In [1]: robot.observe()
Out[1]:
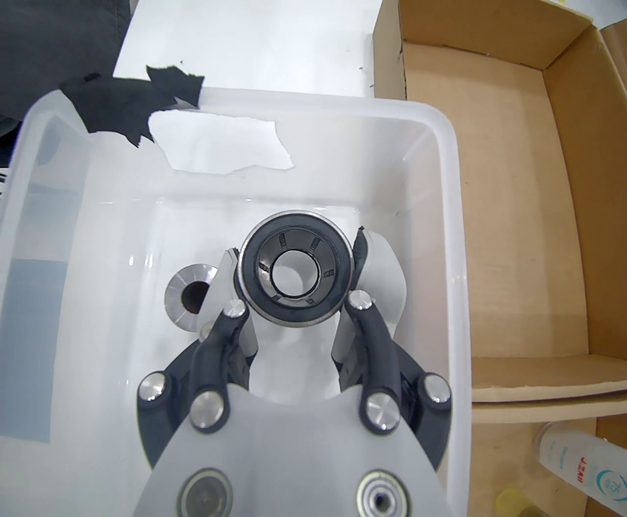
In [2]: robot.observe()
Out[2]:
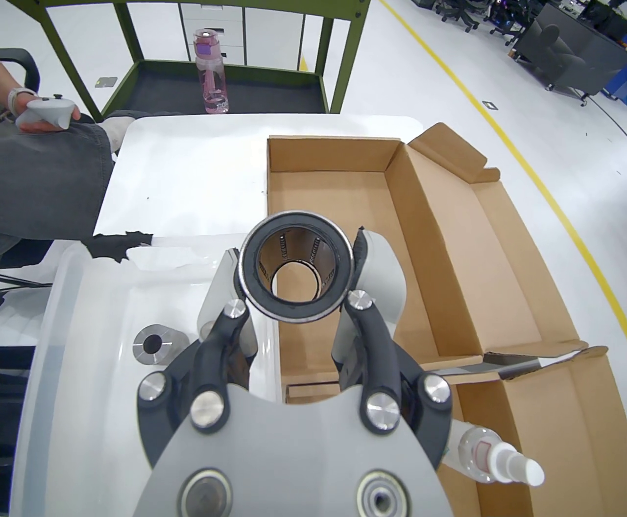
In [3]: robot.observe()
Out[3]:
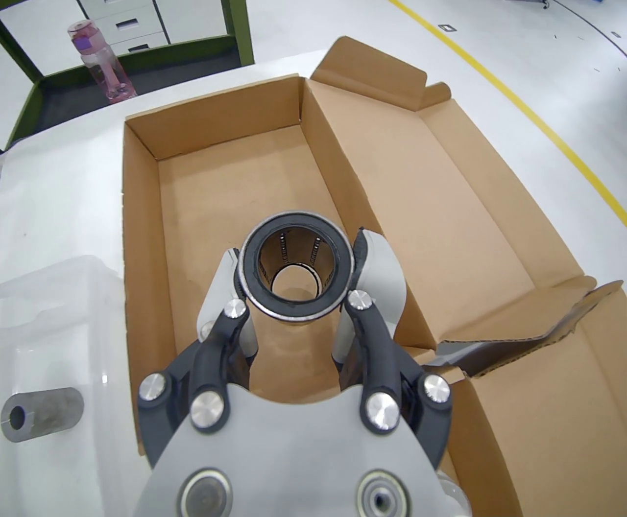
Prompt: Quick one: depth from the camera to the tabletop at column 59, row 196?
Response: 11.7 in.

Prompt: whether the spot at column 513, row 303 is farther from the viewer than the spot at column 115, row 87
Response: Nope.

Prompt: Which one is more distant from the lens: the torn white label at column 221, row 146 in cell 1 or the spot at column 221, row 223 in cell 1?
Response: The spot at column 221, row 223 in cell 1.

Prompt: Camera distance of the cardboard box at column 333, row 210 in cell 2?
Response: 14.5 in.

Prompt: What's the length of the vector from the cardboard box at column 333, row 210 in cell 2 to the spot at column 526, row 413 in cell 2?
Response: 12.9 in.

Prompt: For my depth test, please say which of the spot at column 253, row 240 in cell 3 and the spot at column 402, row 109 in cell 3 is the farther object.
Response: The spot at column 402, row 109 in cell 3.

